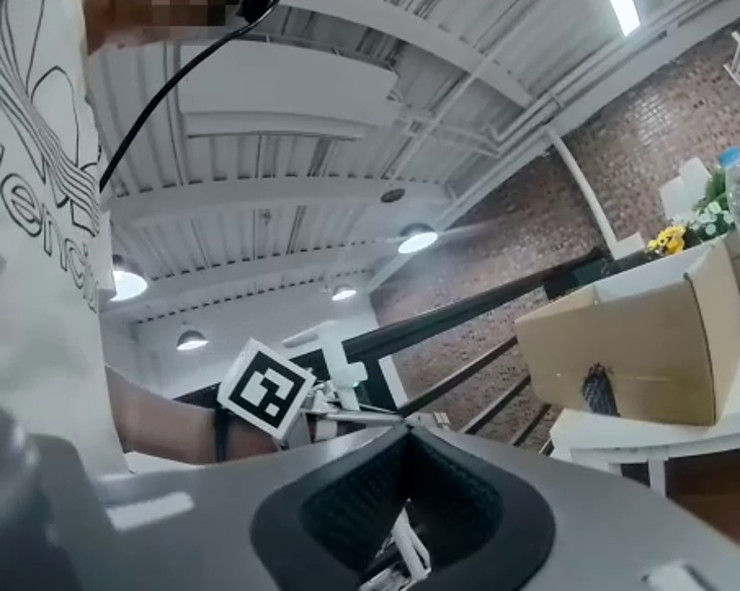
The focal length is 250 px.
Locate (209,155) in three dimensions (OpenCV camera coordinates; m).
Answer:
(-1.409, -1.199, 1.870)

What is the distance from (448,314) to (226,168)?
242.2cm

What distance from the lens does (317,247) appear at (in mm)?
3972

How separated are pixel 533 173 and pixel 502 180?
41.4 cm

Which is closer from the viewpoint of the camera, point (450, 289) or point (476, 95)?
point (476, 95)

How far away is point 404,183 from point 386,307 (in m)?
2.685

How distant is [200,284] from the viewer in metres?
3.304

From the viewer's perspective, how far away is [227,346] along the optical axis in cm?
407.4

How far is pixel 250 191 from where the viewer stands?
226.4 cm

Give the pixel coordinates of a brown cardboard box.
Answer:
(649, 346)

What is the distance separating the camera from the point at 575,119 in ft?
5.647

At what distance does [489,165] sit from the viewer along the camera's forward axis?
2.784 meters

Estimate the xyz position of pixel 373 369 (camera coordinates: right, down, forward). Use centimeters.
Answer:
(0.6, 18.8, 61.0)

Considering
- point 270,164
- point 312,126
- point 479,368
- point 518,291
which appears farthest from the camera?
point 270,164

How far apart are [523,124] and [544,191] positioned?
30.76 inches

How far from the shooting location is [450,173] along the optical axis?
3148 millimetres

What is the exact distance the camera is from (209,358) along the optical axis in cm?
389.8

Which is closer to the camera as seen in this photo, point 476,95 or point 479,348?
point 476,95
